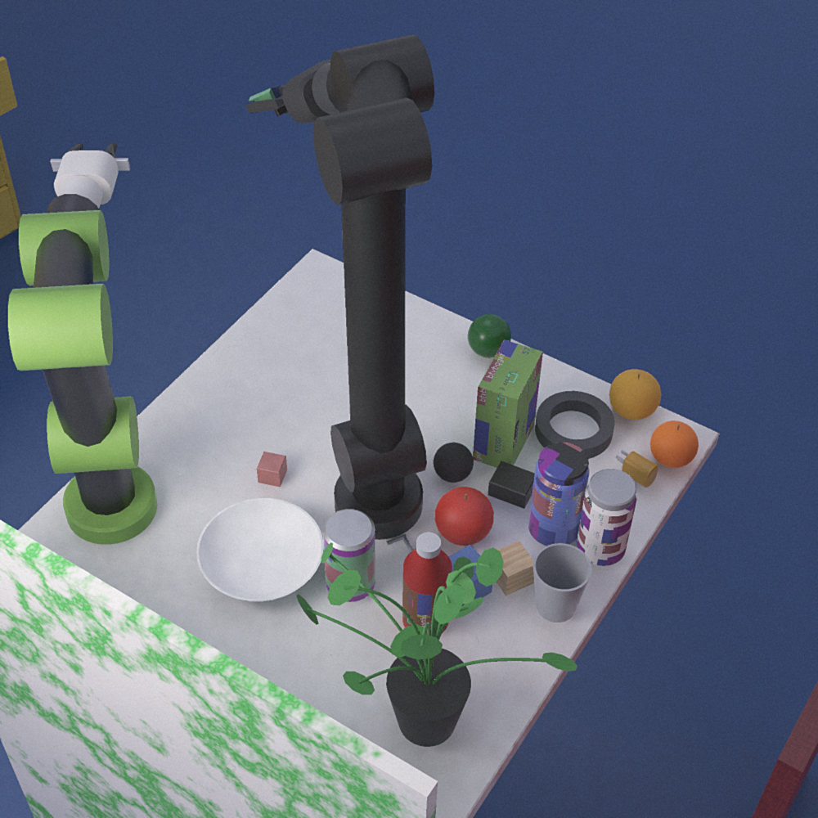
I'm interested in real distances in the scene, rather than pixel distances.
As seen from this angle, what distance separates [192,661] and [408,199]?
86.90 inches

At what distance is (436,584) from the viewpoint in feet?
5.544

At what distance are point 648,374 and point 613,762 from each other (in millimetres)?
828

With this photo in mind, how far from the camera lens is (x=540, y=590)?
1.749 m

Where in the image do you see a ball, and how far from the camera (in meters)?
(487,334), 2.064 meters

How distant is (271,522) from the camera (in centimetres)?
187.8

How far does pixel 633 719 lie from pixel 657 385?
2.641 ft

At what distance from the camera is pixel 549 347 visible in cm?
316.4

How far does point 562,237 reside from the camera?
341.9 centimetres

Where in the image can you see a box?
(506, 404)

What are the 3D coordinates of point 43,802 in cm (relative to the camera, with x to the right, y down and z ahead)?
(-58.1, 62.6, 219.6)

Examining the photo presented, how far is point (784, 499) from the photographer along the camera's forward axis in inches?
113.25

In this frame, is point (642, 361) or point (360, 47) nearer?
point (360, 47)

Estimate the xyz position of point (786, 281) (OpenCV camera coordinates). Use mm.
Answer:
(909, -306, 3322)

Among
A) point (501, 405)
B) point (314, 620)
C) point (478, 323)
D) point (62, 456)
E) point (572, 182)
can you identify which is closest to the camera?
point (314, 620)

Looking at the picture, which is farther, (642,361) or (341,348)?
(642,361)

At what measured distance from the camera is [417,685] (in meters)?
1.628

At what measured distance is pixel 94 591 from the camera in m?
1.509

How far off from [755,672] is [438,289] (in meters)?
1.193
